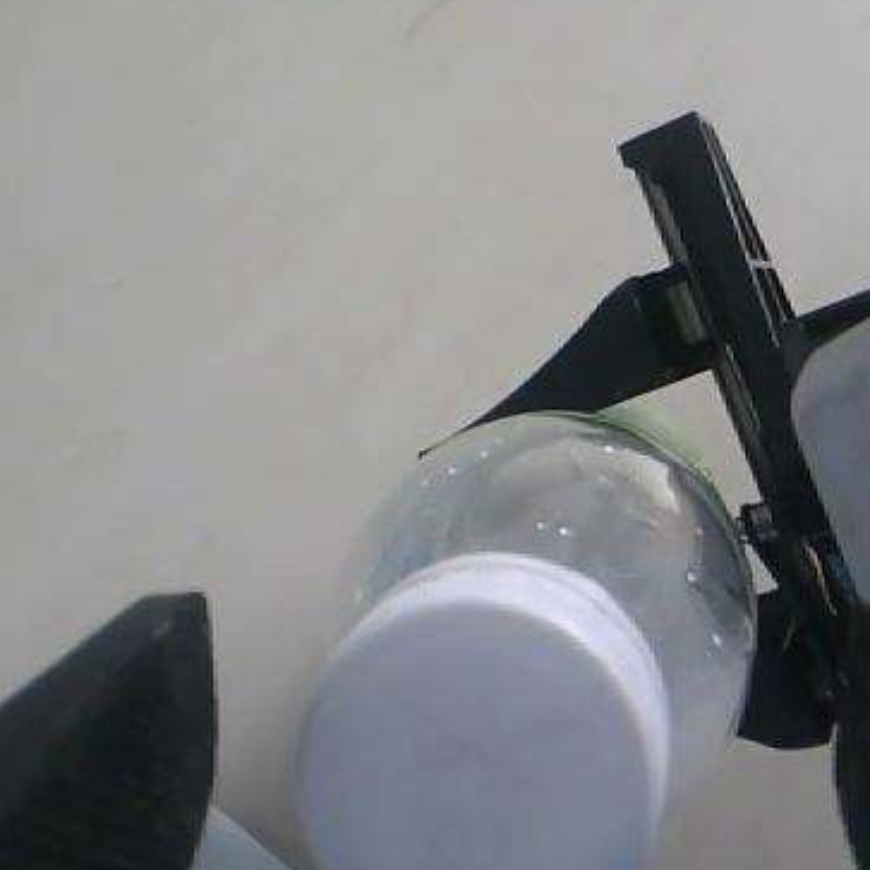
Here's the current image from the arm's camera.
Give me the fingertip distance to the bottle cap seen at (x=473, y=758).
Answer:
Around 0.01m to the bottle cap seen at (x=473, y=758).
